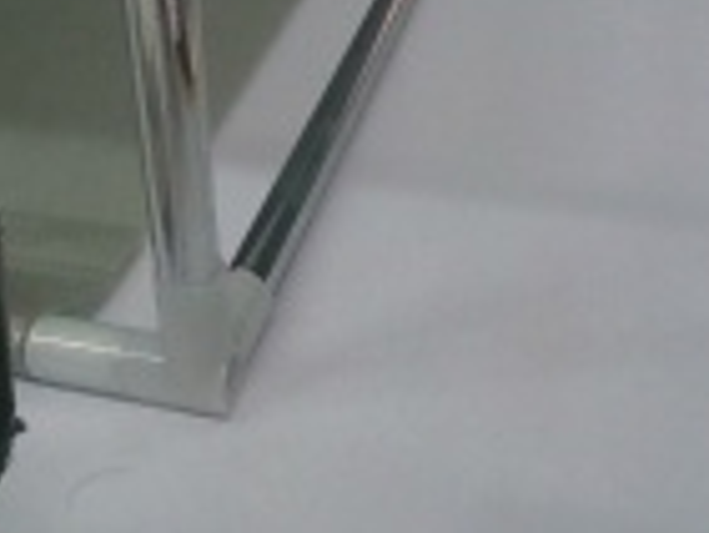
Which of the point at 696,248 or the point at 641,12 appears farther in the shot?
the point at 641,12

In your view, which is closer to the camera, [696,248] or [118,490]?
[118,490]

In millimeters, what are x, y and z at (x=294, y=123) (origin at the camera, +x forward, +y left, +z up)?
(259, 14, 34)

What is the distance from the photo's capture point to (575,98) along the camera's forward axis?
0.27 meters

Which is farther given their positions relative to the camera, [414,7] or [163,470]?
[414,7]

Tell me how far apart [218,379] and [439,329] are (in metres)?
0.04

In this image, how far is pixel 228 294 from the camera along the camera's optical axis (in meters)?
0.19

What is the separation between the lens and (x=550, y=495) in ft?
0.56

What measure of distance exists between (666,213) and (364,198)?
0.06 metres

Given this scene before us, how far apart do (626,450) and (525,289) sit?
1.68 inches

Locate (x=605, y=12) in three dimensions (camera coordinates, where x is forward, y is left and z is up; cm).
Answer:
(31.2, -7.1, 7.3)

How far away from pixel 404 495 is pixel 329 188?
8.7cm

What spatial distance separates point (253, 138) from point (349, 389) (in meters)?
0.09

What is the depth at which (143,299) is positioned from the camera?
204 mm

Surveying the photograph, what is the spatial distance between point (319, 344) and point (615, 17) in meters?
0.16

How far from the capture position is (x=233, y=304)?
0.19 m

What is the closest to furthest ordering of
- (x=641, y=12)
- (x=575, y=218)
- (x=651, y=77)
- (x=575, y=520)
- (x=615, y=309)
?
(x=575, y=520) < (x=615, y=309) < (x=575, y=218) < (x=651, y=77) < (x=641, y=12)

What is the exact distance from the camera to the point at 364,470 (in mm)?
173

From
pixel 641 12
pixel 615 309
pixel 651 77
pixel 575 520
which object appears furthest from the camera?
pixel 641 12

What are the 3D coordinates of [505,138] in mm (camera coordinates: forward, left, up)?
(254, -35, 30)

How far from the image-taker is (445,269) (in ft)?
0.70

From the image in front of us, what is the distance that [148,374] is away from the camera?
18.0 centimetres

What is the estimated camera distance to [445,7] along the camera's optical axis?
31.6 cm
